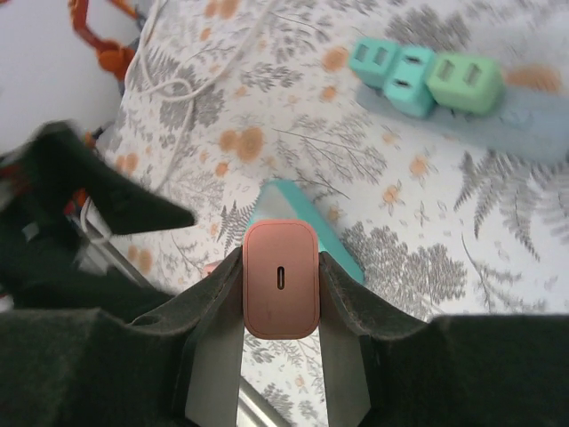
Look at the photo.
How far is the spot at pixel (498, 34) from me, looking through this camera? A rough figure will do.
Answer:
About 287 millimetres from the camera.
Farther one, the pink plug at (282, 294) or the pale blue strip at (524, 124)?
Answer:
Probably the pale blue strip.
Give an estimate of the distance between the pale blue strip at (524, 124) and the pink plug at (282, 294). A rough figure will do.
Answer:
~228 millimetres
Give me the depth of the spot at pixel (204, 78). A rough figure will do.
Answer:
The depth is 516 millimetres.
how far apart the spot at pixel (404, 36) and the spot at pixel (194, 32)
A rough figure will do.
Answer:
Close to 351 millimetres.
